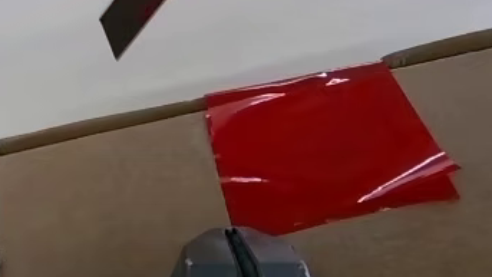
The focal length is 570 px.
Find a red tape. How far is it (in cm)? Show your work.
Location: (329, 147)
Edges: (217, 170), (427, 128)
Apparent size = sqrt((427 - 217)**2 + (170 - 128)**2) = 214 px
Actual size ~ 4.5 cm
Distance = focal length * actual size / apparent size = 570 * 4.5 / 214 = 12.0 cm
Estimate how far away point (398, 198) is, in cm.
10.8
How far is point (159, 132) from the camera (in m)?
0.13
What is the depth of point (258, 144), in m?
0.12
